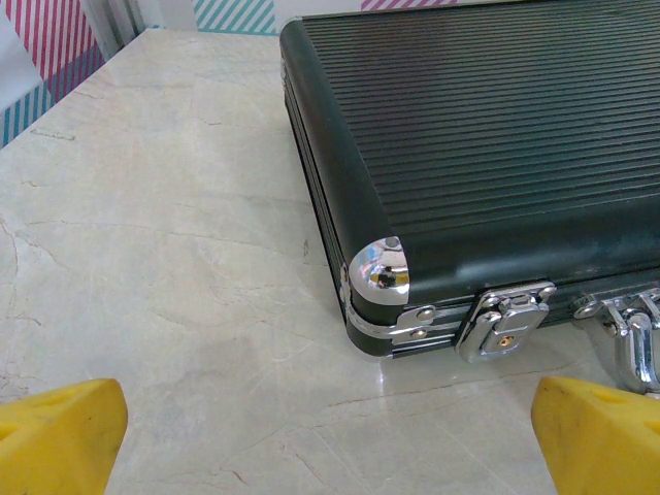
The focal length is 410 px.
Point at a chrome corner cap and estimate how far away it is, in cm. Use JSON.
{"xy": [378, 277], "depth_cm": 12.3}
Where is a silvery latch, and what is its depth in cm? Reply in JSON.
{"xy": [498, 325], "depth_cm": 13.6}
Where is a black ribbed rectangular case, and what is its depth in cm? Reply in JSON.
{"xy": [485, 136], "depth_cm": 16.0}
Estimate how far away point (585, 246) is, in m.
0.125
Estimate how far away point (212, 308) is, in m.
0.185
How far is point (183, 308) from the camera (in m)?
0.185
